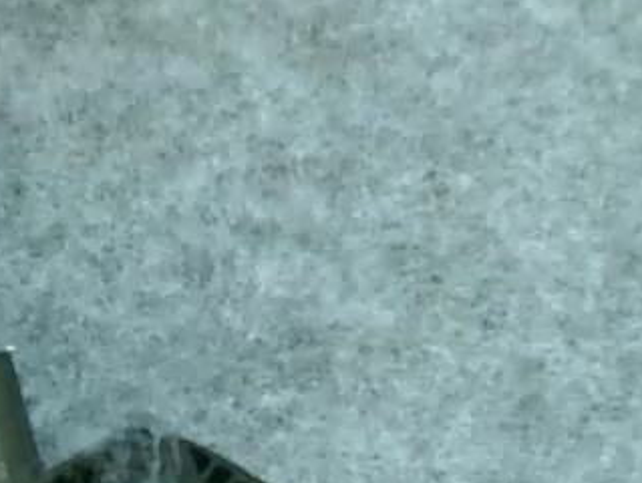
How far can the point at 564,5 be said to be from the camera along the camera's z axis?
0.153 meters

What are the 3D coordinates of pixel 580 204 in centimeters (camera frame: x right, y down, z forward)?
(4.0, -0.6, 14.6)

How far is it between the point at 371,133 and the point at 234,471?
60 mm

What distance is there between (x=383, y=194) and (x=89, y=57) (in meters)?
0.052

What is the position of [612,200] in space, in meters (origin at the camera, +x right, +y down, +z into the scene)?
(0.045, -0.006, 0.147)

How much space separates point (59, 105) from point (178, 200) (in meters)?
0.025

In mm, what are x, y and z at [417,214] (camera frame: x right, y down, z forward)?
(15, -4, 144)

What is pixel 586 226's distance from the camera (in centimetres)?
14.6

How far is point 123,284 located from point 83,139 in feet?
0.080

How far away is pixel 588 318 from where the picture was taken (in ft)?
0.470

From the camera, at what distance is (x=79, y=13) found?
14.7 cm

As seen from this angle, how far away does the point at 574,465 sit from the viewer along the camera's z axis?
0.139m

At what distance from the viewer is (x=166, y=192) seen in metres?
0.142

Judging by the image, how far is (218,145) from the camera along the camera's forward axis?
0.472 feet

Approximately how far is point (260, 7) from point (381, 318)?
0.178ft

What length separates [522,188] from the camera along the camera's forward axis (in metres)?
0.146

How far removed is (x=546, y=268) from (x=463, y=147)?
0.89 inches

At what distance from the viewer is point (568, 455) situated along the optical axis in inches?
5.46
